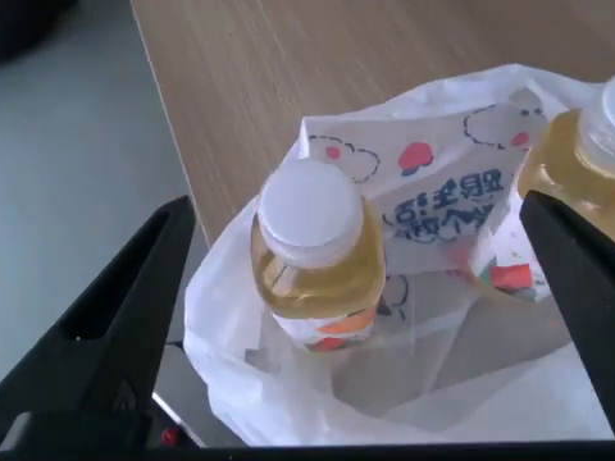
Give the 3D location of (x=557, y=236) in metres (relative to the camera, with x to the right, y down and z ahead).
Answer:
(0.063, 0.001, 0.102)

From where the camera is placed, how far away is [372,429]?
0.22 m

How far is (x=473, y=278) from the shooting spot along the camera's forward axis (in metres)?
0.32

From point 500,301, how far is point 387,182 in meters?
0.12

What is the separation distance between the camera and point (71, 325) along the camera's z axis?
79mm

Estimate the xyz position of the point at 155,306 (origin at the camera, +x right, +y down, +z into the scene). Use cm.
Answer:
(-3.5, 1.7, 9.6)

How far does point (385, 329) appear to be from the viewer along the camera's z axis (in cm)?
31.3

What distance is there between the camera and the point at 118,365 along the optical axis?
7.7cm

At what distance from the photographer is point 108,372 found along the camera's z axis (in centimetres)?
7.3

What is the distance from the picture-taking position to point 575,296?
94 millimetres

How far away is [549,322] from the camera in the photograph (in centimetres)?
29.9

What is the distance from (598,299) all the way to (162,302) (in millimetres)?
97

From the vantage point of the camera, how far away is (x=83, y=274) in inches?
41.61

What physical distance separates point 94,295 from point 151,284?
1.2cm

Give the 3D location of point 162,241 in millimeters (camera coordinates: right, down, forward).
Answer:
(-36, 3, 104)
